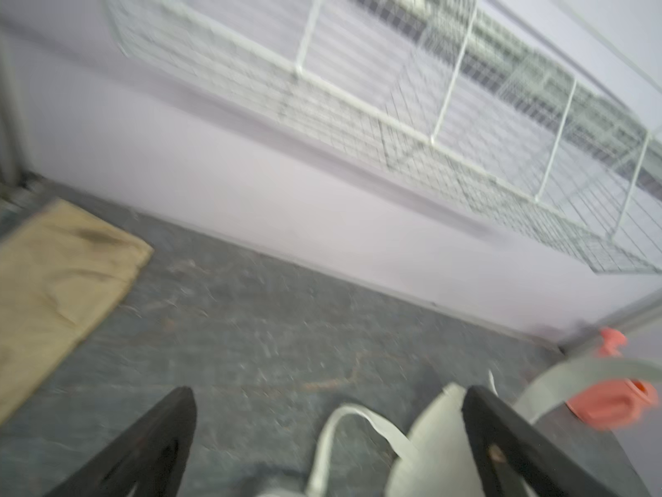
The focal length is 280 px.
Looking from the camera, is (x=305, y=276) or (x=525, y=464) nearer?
(x=525, y=464)

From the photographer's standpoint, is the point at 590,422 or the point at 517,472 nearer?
the point at 517,472

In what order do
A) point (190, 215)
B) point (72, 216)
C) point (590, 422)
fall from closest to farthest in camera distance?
point (72, 216) → point (190, 215) → point (590, 422)

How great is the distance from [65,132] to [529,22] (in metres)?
0.583

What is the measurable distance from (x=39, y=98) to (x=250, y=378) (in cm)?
41.4

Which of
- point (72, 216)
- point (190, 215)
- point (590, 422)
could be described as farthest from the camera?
point (590, 422)

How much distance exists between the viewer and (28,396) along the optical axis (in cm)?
24.6

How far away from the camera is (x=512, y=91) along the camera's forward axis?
1.187ft

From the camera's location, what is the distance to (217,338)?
14.00 inches

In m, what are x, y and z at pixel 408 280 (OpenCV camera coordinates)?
(0.160, 0.062, 0.589)

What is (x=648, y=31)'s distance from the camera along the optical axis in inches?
13.38

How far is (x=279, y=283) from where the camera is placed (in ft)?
1.497

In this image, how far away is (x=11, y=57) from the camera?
301mm

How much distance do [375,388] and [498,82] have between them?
1.369 feet

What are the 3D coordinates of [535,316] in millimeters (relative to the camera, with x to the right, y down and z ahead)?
(499, 156, 700)

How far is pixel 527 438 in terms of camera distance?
0.226 feet

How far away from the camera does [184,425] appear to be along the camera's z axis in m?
0.083

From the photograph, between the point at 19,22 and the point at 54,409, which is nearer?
the point at 54,409

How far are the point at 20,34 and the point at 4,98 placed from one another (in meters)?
0.078

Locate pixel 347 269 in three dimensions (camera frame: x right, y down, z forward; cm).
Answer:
(3.1, 3.9, 55.2)

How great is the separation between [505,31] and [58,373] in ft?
1.837

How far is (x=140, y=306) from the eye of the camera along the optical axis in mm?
337

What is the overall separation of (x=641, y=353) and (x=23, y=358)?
1.024m
